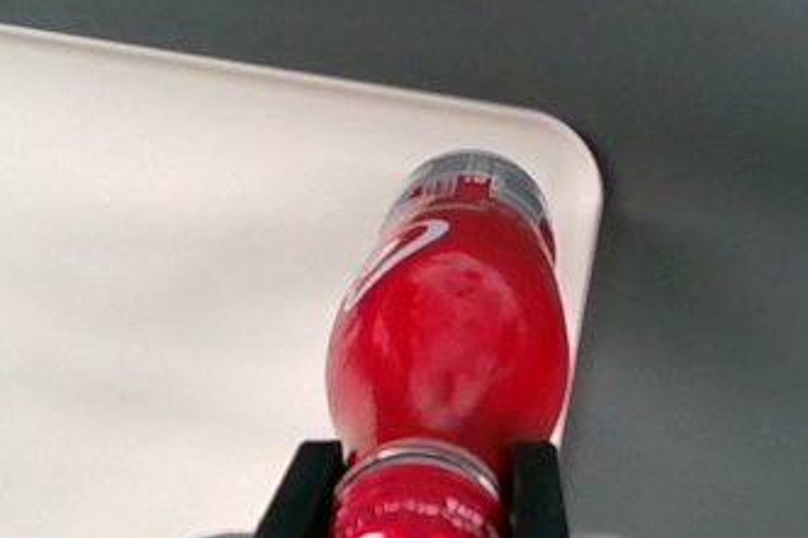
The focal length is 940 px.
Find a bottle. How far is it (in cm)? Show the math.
Location: (446, 366)
Edges: (332, 416), (556, 423)
Size in the image = √((556 − 332)² + (423 − 416)²) = 224 px
Actual size ≈ 4.1 cm
Distance from the camera = focal length × actual size ÷ size in the image = 940 × 4.1 ÷ 224 = 17.2 cm
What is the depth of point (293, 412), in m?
0.424
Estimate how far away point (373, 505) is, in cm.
12.6
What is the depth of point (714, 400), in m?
0.411
